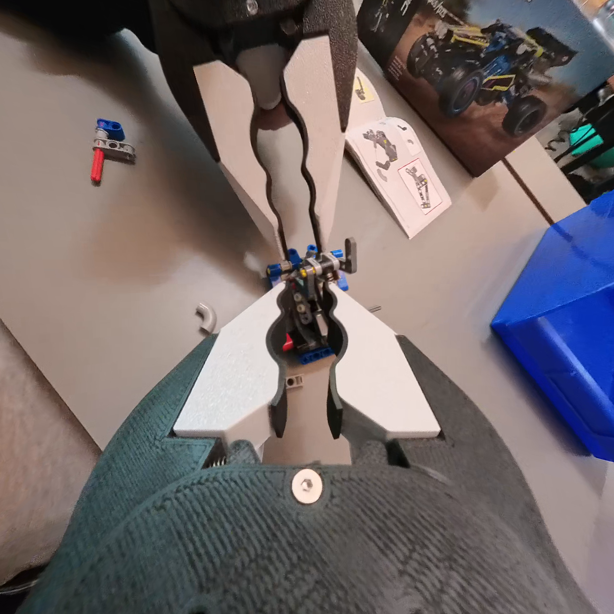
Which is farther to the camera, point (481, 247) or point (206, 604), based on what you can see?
point (481, 247)

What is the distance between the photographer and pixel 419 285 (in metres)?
0.257

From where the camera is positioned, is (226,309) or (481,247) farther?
(481,247)

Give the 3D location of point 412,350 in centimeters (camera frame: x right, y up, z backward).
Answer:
(3.6, -1.5, -8.7)

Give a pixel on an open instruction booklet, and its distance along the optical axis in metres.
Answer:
[398,179], 0.283 metres

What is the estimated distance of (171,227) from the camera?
0.590ft

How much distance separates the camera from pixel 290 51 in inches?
5.43

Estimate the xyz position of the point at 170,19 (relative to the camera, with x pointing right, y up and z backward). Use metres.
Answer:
(-0.063, 0.131, -0.118)

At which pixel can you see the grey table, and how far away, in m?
(116, 249), 0.163 m

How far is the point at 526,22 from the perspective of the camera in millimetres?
246

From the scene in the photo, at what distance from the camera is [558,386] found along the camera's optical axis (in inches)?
9.68

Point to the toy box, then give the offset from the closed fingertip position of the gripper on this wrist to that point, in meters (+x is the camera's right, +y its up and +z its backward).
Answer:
(482, 73), offset (0.194, 0.244, -0.132)

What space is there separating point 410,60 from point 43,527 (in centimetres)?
55.9

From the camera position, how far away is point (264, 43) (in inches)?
5.22

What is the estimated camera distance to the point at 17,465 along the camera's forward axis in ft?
0.525

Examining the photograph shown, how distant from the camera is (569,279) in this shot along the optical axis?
0.237 m

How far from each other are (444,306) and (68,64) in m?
0.364

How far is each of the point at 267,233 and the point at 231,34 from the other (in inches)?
3.57

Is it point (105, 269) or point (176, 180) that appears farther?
point (176, 180)

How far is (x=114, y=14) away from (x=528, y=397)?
0.488m
